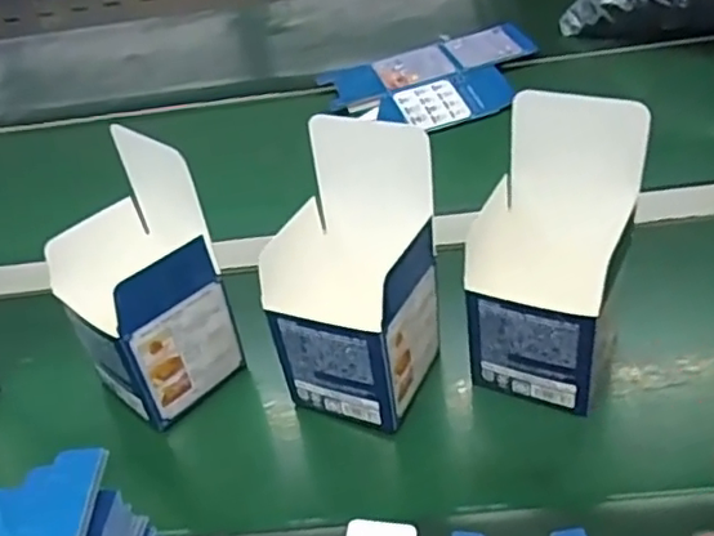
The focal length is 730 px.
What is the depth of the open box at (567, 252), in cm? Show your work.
Opposite edges: (584, 94), (511, 394)
True size: about 19.6 cm
Apparent size = sqrt((584 - 511)^2 + (394 - 94)^2) = 309 px
Depth = focal length * true size / apparent size = 730 * 19.6 / 309 = 46.3 cm
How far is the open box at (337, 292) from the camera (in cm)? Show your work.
Opposite edges: (345, 116), (345, 418)
True size: about 19.9 cm
Apparent size = 418 - 116 = 302 px
Depth = focal length * true size / apparent size = 730 * 19.9 / 302 = 48.1 cm
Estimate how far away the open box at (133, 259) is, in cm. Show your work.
Opposite edges: (110, 126), (196, 403)
True size: about 19.9 cm
Apparent size = sqrt((196 - 110)^2 + (403 - 126)^2) = 290 px
Depth = focal length * true size / apparent size = 730 * 19.9 / 290 = 50.1 cm
